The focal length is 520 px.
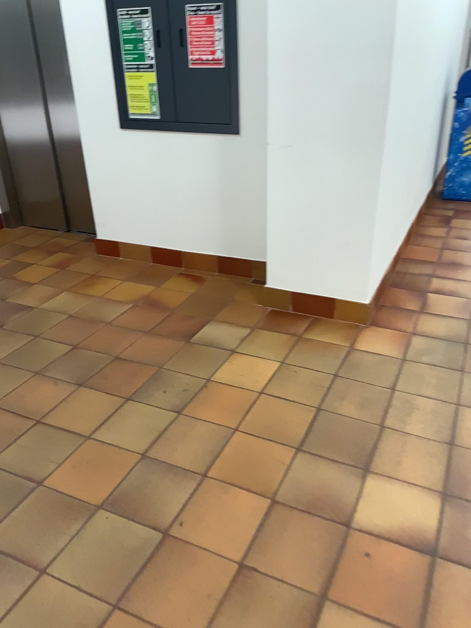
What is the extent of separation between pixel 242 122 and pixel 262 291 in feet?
3.10

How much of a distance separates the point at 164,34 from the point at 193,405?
2.01 m

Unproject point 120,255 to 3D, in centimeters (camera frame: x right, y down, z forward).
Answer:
(-79, -36, 360)

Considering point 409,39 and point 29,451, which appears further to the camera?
point 409,39

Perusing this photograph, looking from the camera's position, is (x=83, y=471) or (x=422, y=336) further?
(x=422, y=336)

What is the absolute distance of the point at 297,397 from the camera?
2.15 meters

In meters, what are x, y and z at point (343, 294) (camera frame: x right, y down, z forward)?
(0.56, -0.07, 2.66)

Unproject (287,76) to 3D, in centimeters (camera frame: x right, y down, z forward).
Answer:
(23, -102, 231)

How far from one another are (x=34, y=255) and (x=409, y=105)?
265 centimetres

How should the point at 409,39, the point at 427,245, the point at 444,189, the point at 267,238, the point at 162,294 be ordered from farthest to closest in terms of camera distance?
the point at 444,189
the point at 427,245
the point at 162,294
the point at 267,238
the point at 409,39

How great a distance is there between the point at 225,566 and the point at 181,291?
1.84m

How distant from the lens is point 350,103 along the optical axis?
2260 mm

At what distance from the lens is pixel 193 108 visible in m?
2.94

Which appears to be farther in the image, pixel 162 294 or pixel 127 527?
pixel 162 294

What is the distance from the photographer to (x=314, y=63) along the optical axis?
2.25 m

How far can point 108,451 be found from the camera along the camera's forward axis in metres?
1.89

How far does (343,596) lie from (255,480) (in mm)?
464

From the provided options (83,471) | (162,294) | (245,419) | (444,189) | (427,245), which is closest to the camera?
(83,471)

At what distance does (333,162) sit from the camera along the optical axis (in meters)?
2.40

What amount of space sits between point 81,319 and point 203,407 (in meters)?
1.06

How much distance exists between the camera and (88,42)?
305 centimetres

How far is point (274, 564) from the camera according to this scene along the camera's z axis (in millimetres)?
1479

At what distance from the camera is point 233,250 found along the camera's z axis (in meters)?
3.26
